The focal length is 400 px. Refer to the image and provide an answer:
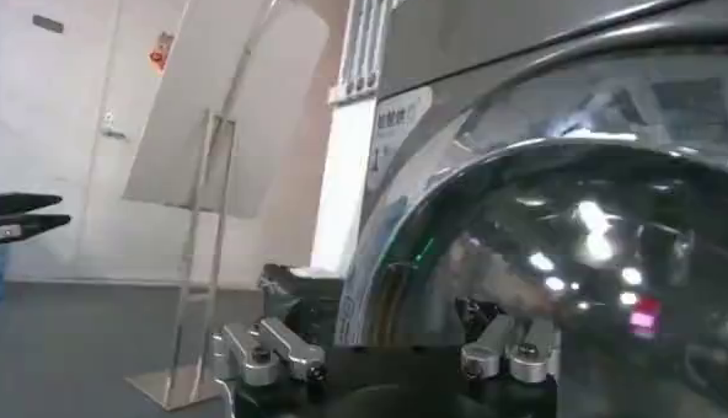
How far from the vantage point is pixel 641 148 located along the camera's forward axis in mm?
251

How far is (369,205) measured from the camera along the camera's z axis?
525mm

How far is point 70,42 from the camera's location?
8.645 ft

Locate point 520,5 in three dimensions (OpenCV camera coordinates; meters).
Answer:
(0.145, -0.188, 0.369)

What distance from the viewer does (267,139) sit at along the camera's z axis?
1661mm

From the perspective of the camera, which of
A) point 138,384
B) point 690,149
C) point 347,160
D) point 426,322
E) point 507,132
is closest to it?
point 690,149

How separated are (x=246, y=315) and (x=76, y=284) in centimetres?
125.4

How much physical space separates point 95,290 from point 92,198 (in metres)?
0.644

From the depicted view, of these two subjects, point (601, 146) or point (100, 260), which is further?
point (100, 260)

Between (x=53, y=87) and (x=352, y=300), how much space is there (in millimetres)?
3069

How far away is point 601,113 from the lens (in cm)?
26.8

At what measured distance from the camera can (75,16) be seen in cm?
264.1

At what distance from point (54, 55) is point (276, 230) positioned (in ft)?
6.208

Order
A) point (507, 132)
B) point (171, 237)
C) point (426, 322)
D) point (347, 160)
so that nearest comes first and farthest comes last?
point (507, 132)
point (426, 322)
point (347, 160)
point (171, 237)

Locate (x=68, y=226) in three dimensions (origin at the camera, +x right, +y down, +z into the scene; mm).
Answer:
(-1998, 119, 2666)

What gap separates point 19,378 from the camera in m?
1.309

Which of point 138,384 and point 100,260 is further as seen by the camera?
point 100,260

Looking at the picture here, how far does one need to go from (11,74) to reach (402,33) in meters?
3.052

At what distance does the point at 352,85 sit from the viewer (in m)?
2.066

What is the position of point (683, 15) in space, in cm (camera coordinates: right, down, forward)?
(22.0, -13.3, 27.5)

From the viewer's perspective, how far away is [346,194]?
2.125m

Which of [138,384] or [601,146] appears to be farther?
[138,384]

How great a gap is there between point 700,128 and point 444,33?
0.281 meters
